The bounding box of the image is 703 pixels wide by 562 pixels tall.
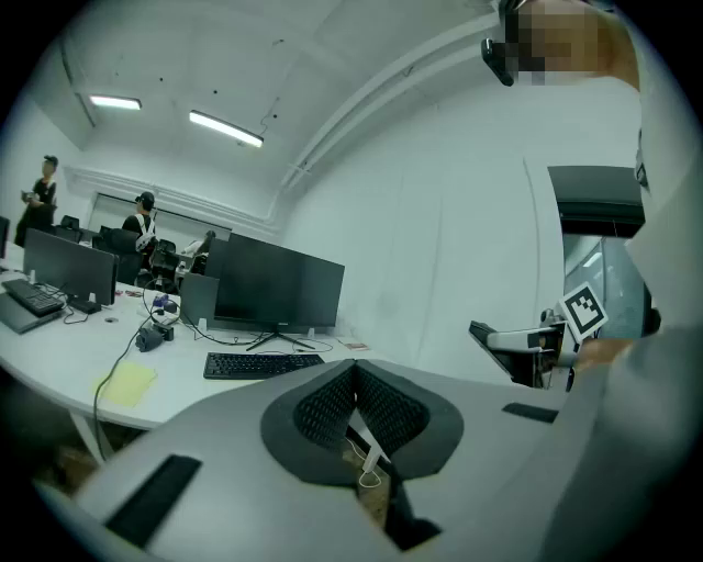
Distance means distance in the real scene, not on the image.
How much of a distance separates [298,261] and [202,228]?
2.989m

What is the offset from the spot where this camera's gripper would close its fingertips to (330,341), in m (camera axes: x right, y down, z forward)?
(-0.143, 0.310, 0.836)

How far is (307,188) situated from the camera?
298.6 centimetres

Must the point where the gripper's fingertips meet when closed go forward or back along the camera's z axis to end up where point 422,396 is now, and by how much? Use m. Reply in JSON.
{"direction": "back", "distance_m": 0.048}

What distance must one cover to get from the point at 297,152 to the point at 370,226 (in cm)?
231.9

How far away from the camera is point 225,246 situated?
2.503 feet

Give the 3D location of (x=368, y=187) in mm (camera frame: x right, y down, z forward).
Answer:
(145, -872, 1415)

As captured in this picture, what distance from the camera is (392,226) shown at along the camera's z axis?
42.86 inches

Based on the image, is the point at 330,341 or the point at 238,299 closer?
the point at 238,299

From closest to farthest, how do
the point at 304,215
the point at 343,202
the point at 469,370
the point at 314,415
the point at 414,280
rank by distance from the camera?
1. the point at 314,415
2. the point at 469,370
3. the point at 414,280
4. the point at 343,202
5. the point at 304,215

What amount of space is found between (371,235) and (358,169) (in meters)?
0.988

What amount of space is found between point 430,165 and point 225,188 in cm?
321.9

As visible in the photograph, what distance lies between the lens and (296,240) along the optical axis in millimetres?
2622

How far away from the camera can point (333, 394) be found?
3.12 inches

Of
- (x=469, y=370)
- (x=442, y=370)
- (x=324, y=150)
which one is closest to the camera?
(x=469, y=370)

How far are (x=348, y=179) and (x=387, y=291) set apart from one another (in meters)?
1.486

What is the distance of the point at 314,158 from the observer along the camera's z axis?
6.775ft

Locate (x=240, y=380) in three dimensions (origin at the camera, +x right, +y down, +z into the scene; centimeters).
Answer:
(-33.2, 29.4, 39.0)

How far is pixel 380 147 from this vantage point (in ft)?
4.706

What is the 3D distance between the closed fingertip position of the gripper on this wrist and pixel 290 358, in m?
0.602

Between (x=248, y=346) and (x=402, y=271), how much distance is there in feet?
2.875

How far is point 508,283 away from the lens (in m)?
0.528

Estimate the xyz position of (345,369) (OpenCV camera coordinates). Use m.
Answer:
(-0.004, 0.054, 0.093)

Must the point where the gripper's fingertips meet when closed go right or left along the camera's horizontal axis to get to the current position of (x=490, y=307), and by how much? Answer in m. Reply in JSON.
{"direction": "right", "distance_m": 0.559}

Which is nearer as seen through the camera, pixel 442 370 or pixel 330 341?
pixel 442 370

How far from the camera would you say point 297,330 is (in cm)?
91.0
